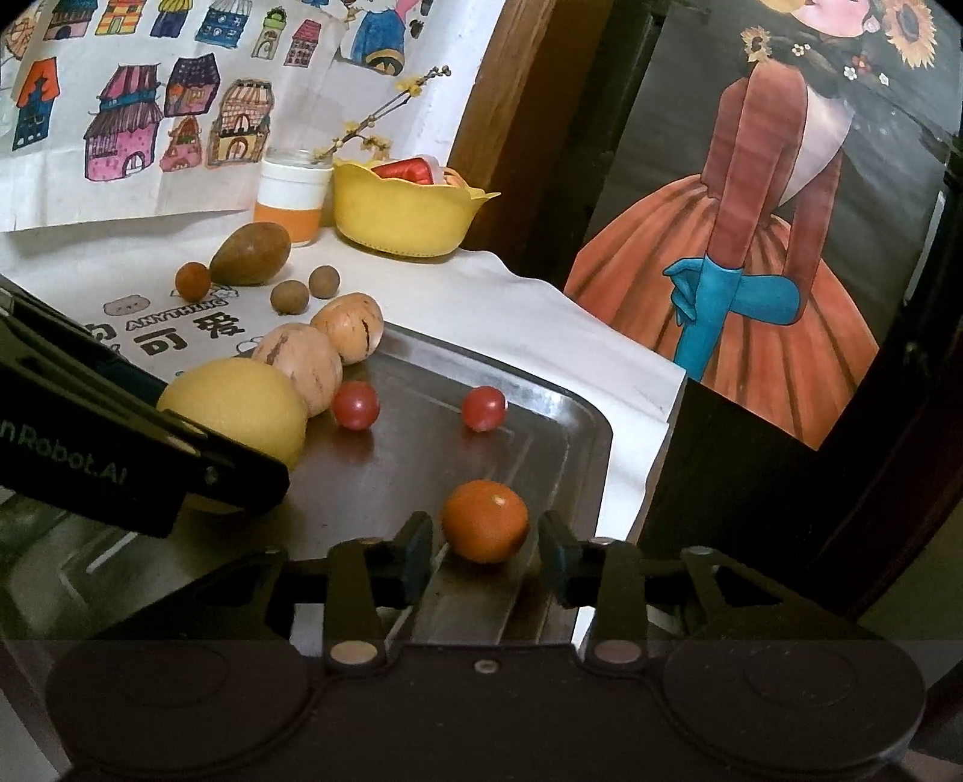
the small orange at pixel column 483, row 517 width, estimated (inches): 1.3
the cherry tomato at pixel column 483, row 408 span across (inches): 1.0
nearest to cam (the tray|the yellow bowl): tray
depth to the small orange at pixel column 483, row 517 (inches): 6.3
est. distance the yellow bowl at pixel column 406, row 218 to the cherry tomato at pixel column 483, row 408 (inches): 12.4
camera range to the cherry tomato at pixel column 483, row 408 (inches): 9.5
